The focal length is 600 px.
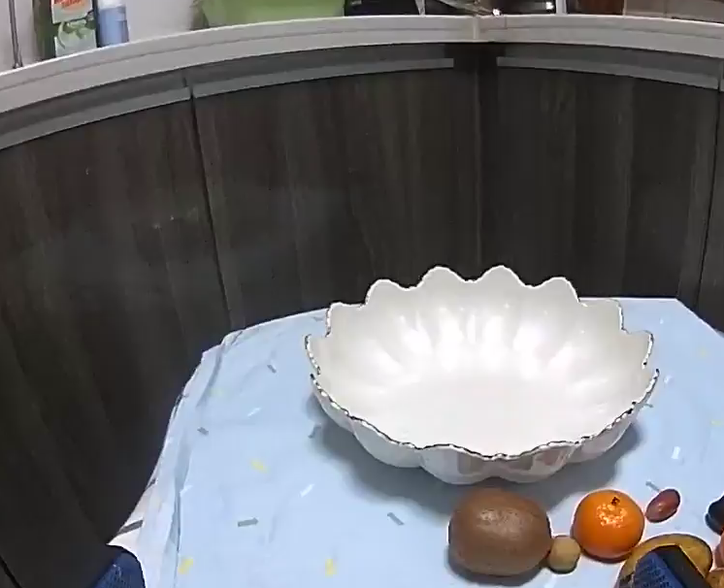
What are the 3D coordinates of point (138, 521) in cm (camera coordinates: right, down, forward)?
(-16.7, 16.2, 39.3)

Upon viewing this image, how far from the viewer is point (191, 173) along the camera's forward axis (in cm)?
65.0

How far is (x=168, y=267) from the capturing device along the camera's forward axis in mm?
664

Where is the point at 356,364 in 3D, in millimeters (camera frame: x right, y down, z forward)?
(-5, 62, 520)

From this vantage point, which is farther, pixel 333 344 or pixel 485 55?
pixel 485 55

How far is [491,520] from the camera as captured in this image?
31.7 cm

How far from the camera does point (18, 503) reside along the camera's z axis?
23.98 inches

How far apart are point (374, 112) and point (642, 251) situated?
394 mm

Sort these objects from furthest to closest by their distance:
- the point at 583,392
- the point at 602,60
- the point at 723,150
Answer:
the point at 602,60 > the point at 723,150 > the point at 583,392

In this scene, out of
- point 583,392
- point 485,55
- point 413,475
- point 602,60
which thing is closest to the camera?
point 413,475

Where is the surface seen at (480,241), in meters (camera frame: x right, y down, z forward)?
(0.192, -0.088, 0.958)

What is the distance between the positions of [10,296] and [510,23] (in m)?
0.708

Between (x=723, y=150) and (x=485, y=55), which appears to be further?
(x=485, y=55)

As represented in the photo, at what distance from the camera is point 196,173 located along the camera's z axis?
0.653 metres

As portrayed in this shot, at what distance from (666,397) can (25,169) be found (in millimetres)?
658

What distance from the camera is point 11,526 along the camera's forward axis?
60.8 cm

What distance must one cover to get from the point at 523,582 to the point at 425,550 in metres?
0.068

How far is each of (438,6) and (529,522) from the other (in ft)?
4.194

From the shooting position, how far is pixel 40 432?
0.611 m

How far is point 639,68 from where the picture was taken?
63.4cm

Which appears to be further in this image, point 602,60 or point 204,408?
point 602,60

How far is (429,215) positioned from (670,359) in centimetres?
44.0

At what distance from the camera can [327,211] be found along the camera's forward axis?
0.774 metres
